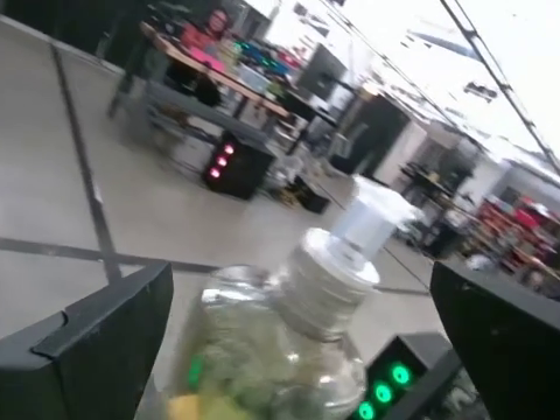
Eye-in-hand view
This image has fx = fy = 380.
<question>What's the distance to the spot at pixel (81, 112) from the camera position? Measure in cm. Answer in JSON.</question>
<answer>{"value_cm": 299.3}</answer>
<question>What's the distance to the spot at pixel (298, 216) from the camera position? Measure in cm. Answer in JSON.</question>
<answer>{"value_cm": 380.9}</answer>
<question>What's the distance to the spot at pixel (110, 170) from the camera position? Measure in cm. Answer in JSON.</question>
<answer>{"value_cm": 243.1}</answer>
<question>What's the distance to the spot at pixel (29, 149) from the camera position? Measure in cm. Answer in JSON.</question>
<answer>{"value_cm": 210.7}</answer>
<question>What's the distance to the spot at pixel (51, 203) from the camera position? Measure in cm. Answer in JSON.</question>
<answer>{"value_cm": 181.8}</answer>
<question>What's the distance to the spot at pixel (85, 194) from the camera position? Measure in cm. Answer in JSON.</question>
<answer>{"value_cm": 205.3}</answer>
